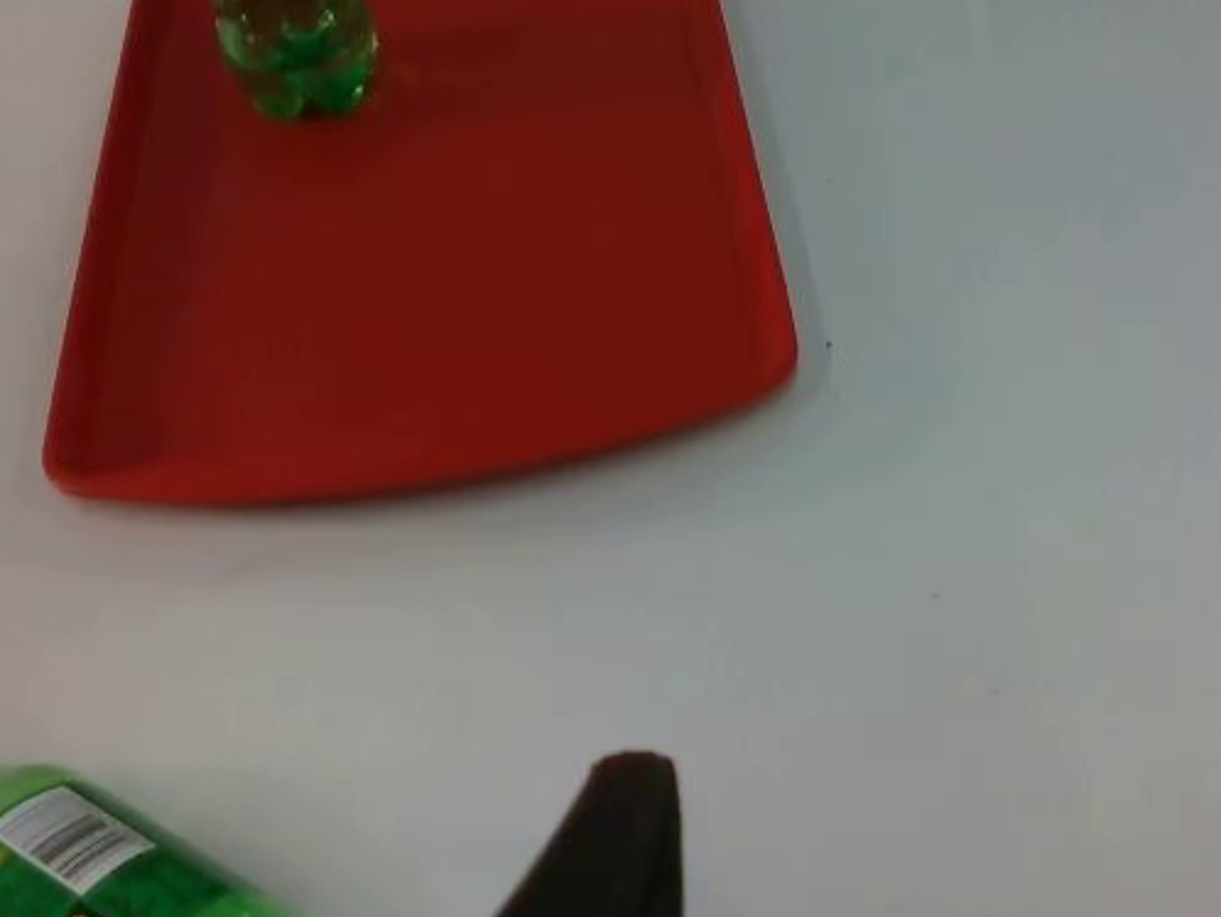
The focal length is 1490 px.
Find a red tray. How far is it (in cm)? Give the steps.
Position in the image: (511, 268)
Edge pixels: (89, 220), (742, 111)
Span in the image = √((742 - 89)² + (220 - 111)²) = 662 px
Actual span ≈ 25.6 cm
Depth = focal length × actual span / span in the image = 1490 × 25.6 / 662 = 57.6 cm
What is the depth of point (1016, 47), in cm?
62.8
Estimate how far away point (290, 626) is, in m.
0.47
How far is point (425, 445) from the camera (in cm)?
50.2
